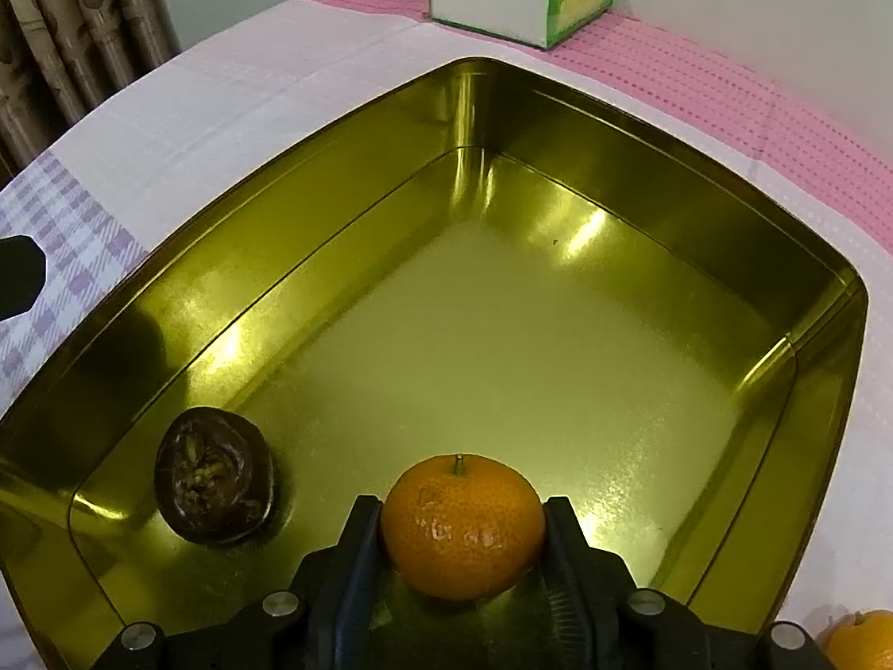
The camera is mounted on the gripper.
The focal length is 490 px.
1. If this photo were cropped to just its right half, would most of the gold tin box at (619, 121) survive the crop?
Yes.
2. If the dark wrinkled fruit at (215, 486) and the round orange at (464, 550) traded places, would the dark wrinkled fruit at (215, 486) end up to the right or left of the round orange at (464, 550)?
Right.
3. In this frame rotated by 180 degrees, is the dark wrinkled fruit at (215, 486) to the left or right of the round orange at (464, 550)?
Right.
